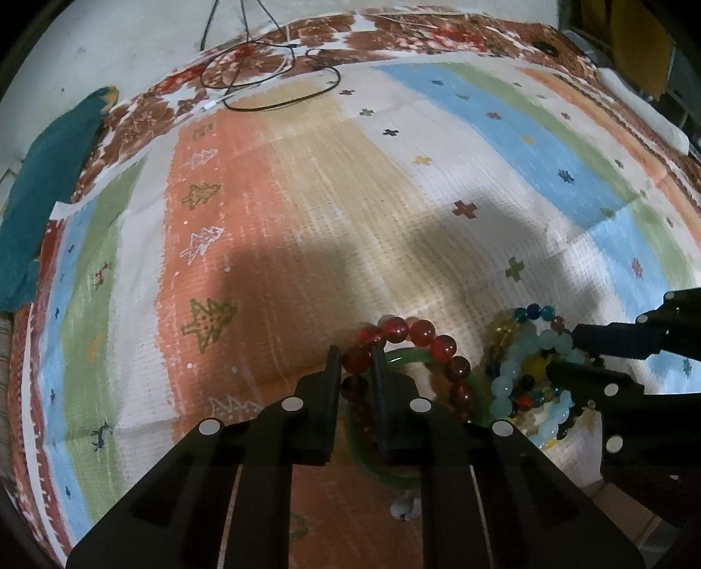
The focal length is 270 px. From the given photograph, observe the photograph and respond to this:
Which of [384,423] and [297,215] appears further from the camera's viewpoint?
[297,215]

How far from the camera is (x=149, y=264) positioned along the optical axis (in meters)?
0.179

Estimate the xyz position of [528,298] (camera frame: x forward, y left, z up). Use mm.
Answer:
(141, -106, -6)

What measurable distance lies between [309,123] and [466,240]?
20.6cm

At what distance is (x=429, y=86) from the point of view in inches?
11.02

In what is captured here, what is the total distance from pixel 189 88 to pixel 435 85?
48.4 cm

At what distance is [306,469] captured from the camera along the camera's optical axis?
0.111m

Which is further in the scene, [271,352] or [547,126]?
[547,126]

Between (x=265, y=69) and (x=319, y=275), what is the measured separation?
0.475m

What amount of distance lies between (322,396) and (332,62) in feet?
1.703

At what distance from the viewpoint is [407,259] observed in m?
0.161

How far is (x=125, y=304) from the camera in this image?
0.164m

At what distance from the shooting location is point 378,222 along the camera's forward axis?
17.5 centimetres

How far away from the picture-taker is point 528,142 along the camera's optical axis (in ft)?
0.700

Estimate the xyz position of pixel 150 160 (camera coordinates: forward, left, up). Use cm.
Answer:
(26.8, 29.3, 18.4)

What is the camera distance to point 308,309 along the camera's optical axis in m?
0.152

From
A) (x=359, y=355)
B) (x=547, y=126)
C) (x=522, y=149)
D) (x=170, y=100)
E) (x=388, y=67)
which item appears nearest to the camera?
(x=359, y=355)
